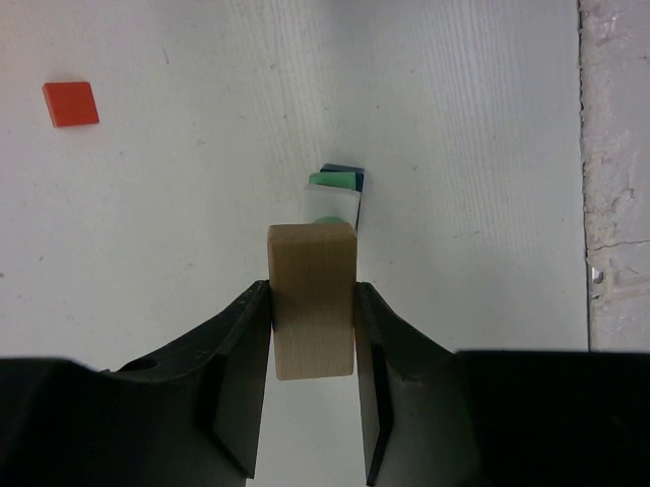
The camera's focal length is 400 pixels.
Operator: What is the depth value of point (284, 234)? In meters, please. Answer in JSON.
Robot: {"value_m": 0.129}
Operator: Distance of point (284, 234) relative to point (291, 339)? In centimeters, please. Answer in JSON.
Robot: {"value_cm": 4.0}
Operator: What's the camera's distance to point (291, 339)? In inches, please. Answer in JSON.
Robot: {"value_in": 5.6}
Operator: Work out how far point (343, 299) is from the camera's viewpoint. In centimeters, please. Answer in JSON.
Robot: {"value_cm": 13.9}
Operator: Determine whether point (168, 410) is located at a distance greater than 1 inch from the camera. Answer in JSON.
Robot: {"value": true}
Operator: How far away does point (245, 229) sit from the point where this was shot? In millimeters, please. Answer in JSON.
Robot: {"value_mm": 318}
